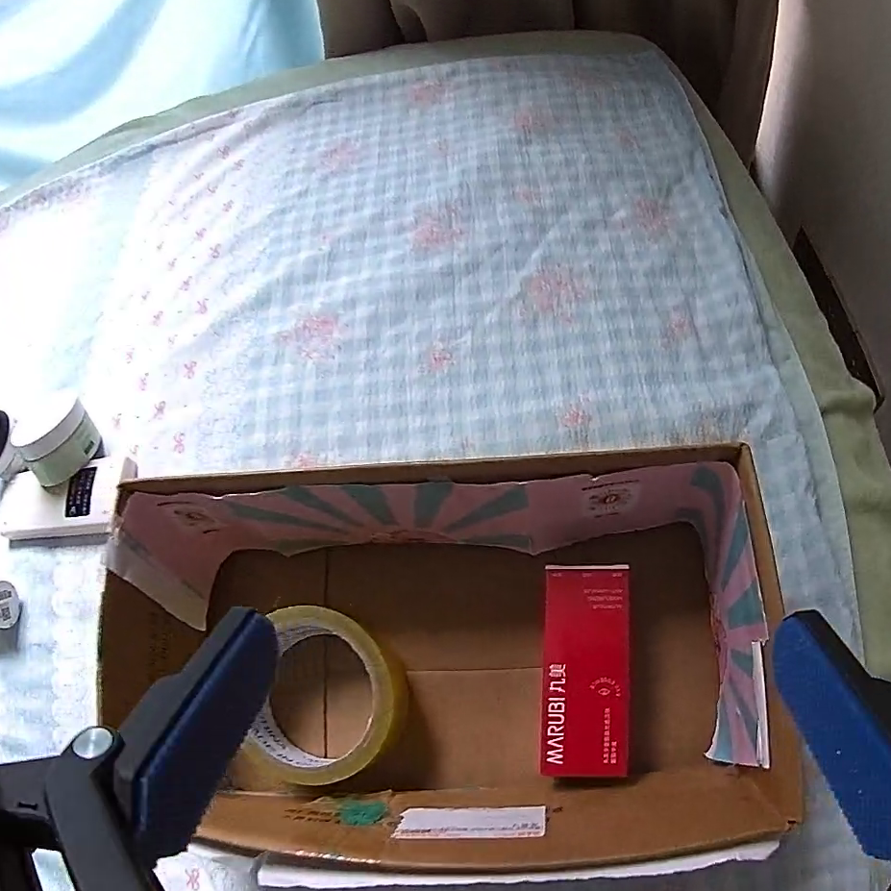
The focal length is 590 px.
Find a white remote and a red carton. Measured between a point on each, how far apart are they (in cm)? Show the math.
White remote: pixel (68, 508), depth ≈ 34.4 cm
Red carton: pixel (587, 672), depth ≈ 26.0 cm
Difference across the image ≈ 37.3 cm
Depth difference = 34.4 - 26.0 = 8.4 cm
Distance = √(difference across the image² + depth difference²) = √(37.3² + 8.4²) = 38.2 cm
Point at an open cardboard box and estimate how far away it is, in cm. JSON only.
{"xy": [616, 835], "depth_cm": 19.6}
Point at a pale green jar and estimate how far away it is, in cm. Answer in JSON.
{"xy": [59, 441], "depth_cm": 33.4}
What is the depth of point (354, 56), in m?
0.57
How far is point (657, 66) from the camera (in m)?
0.51
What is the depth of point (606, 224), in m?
0.43
